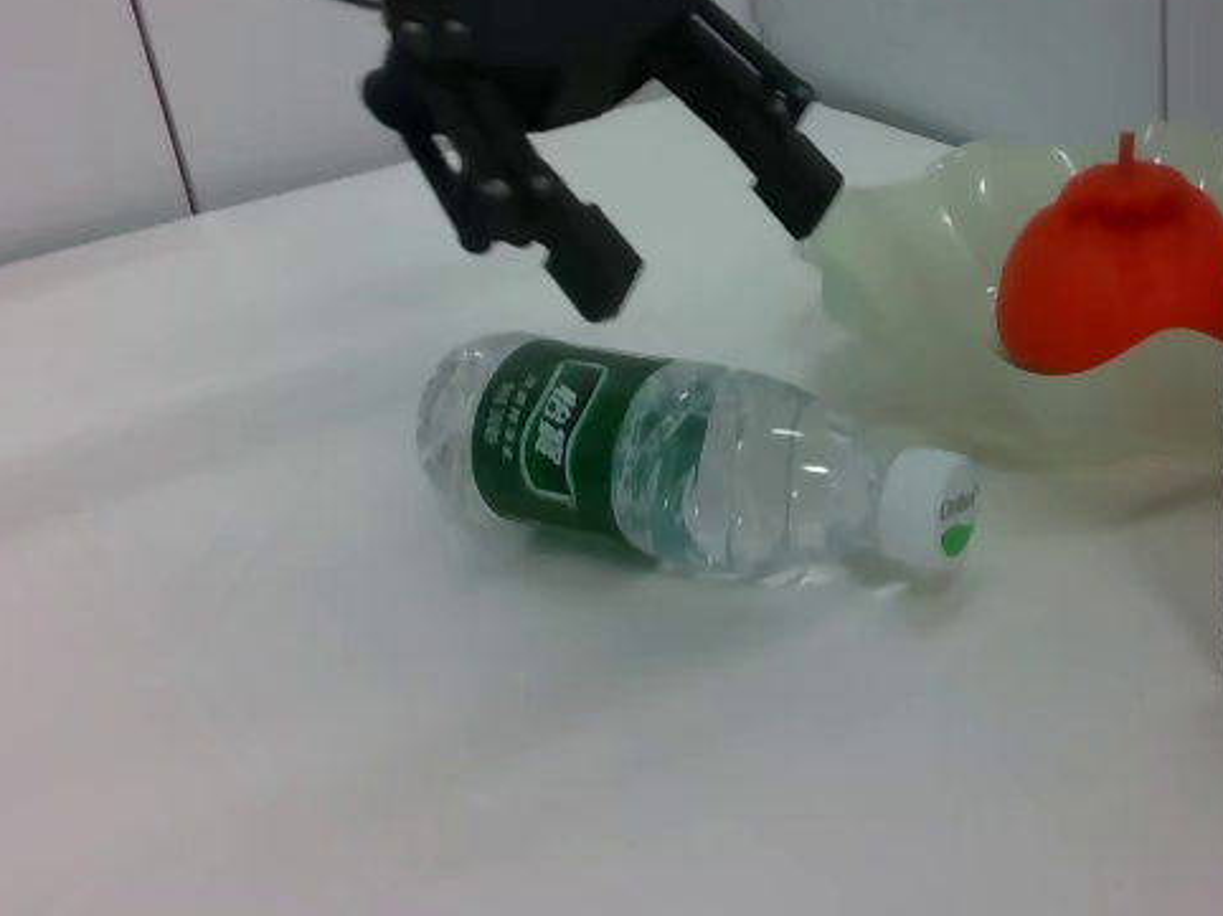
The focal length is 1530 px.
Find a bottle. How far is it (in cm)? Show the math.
Pixel: (716, 470)
Opposite edges: (676, 565), (718, 369)
Size in the image = √((718 − 676)² + (565 − 369)²) = 200 px
Actual size ≈ 5.8 cm
Distance = focal length × actual size ÷ size in the image = 1530 × 5.8 ÷ 200 = 44.4 cm
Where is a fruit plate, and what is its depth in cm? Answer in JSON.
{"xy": [907, 255], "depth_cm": 59.7}
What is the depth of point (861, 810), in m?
0.36
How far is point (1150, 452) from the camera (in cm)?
49.3
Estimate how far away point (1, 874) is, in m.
0.38
